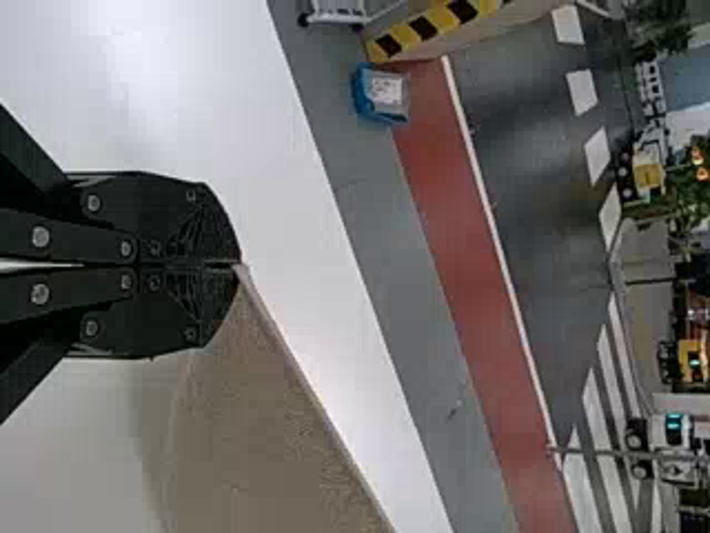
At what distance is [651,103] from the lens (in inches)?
512.86

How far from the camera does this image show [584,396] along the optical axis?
4369 millimetres

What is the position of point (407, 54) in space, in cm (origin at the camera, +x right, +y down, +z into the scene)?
(26.7, -107.5, 240.9)

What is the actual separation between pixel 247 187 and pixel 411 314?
1.756m

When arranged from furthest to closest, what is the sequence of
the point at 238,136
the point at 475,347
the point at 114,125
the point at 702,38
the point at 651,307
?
the point at 702,38 > the point at 651,307 > the point at 475,347 > the point at 238,136 > the point at 114,125

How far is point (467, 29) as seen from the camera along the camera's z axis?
2.246m

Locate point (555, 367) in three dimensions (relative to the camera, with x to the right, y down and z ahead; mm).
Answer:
(1652, 831, 3811)

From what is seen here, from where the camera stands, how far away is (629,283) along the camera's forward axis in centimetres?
642.4

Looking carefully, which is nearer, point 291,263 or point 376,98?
point 291,263

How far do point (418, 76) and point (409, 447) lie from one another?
234.8 centimetres

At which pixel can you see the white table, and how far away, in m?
[262,167], 0.564 m

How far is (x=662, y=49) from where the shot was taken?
12249mm

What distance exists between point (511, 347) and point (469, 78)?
184.6 cm

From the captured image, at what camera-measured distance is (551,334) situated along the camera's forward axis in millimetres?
3830

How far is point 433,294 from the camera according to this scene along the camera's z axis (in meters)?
2.417

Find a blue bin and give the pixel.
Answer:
(362,92)

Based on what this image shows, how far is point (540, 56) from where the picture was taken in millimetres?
4884

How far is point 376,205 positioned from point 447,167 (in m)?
0.825

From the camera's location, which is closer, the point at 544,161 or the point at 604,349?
the point at 544,161
